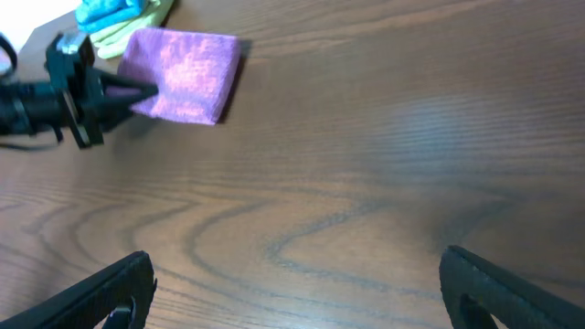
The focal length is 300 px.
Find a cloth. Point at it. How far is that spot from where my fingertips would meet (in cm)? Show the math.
Where the fingertips would meet: at (289, 272), depth ≈ 9.5 cm
Cloth: at (186, 60), depth ≈ 36.0 cm
Forward = object depth - fingertip depth = 36.0 - 9.5 = 26.5 cm
Right of the fingertips ≈ -12.6 cm
Down from the fingertips ≈ -16.0 cm
Distance = √(forward² + right² + down²) = √(26.5² + (-12.6)² + (-16.0)²) = 33.4 cm
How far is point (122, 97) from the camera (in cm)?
33.8
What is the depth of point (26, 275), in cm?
39.5
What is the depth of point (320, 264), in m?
0.24
